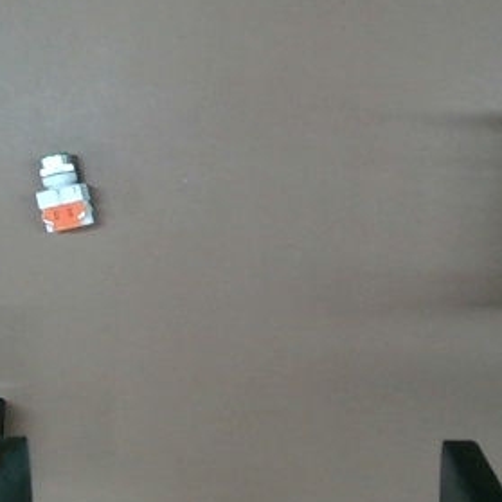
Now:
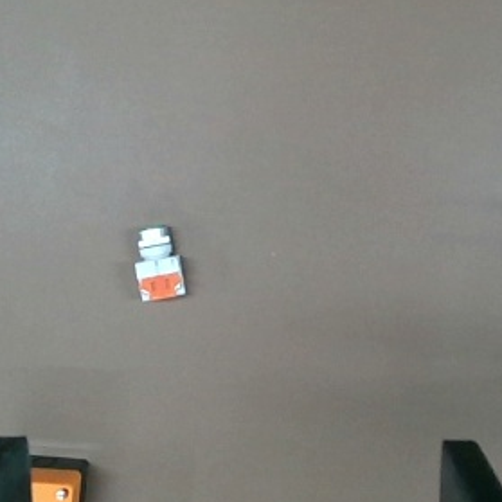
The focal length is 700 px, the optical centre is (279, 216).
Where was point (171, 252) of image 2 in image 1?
[76, 180]
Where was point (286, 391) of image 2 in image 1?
[205, 321]
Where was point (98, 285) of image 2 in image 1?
[3, 218]
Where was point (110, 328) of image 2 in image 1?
[19, 262]
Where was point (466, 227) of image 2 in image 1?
[389, 144]
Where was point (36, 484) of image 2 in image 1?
out of view
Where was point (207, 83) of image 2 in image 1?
[107, 2]
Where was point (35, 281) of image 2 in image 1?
out of view
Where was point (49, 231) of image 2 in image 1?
out of view
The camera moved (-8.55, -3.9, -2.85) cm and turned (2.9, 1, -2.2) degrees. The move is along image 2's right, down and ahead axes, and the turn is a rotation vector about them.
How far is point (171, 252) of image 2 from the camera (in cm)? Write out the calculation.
In image 1: (76, 180)
Lens distortion: small
Without the rotation = (76, 180) rotated by (-2.9, -1, 2.2) degrees = (64, 207)
Shift in x = 64 - 171 = -107 px
Pixels from centre = 64 - 279 = -215 px
Depth = (focal length * move right - pixels from centre * move ahead) / shift = (700 * (-8.55) - (-215) * (-2.85)) / (-107) = (-5985 - 612.75) / (-107) = -6597.75 / (-107) = 61.7 cm
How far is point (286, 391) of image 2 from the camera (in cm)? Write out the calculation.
In image 1: (205, 321)
Lens distortion: small
Without the rotation = (205, 321) rotated by (-2.9, -1, 2.2) degrees = (187, 355)
Shift in x = 187 - 286 = -99 px
Pixels from centre = 187 - 279 = -92 px
Depth = (focal length * move right - pixels from centre * move ahead) / shift = (700 * (-8.55) - (-92) * (-2.85)) / (-99) = (-5985 - 262.2) / (-99) = -6247.2 / (-99) = 63.1 cm
